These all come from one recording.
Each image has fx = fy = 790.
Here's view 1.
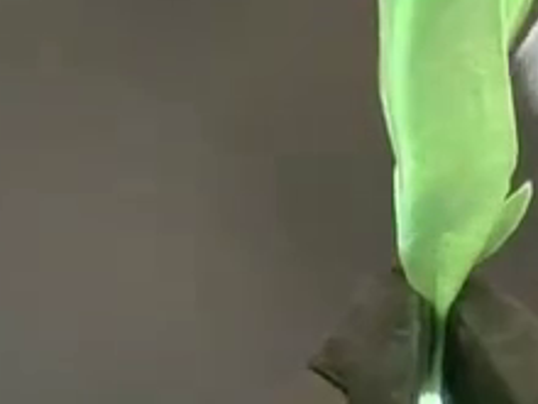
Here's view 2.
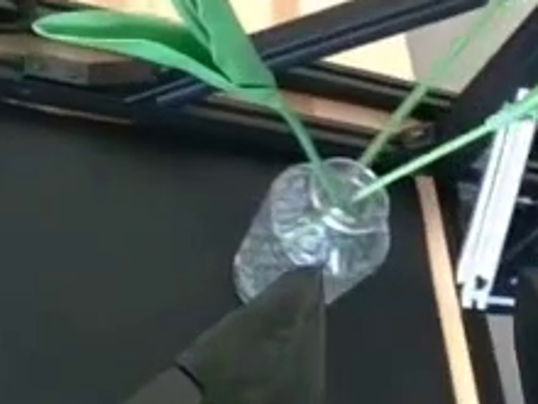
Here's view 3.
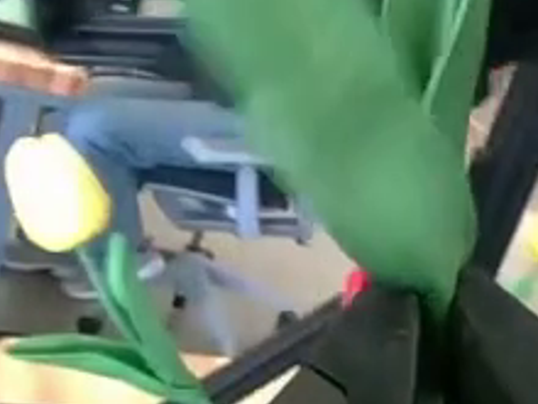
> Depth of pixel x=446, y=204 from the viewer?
9.7 cm
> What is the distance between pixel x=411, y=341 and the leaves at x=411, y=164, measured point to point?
2.5 cm
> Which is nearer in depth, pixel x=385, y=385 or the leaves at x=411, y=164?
pixel x=385, y=385
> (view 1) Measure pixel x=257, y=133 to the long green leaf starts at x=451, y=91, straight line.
30.1 cm
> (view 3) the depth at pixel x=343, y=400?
6.8 cm
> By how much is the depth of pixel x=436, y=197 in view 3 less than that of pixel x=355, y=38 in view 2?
36.2 cm
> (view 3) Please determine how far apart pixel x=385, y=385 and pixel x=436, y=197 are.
3.3 cm
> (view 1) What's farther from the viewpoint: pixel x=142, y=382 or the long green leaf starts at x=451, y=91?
pixel x=142, y=382
